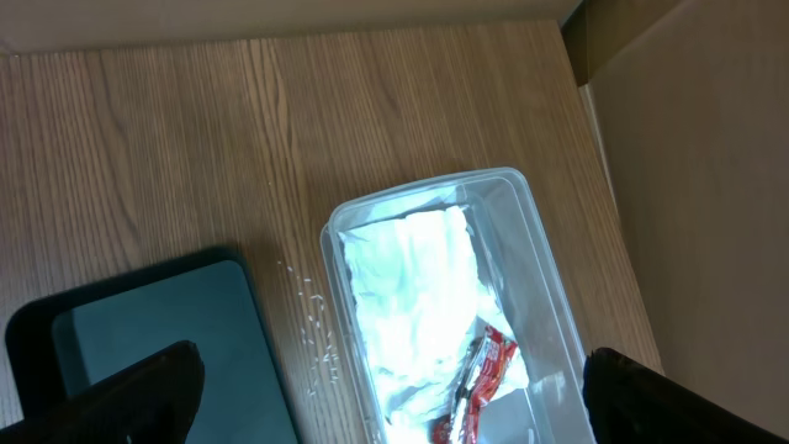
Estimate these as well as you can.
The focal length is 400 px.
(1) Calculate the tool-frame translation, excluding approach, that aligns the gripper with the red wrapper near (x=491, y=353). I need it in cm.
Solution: You'd move 8.9 cm right and 20.1 cm down.
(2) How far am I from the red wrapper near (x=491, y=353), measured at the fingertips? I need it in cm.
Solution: Estimated at 30.5 cm.
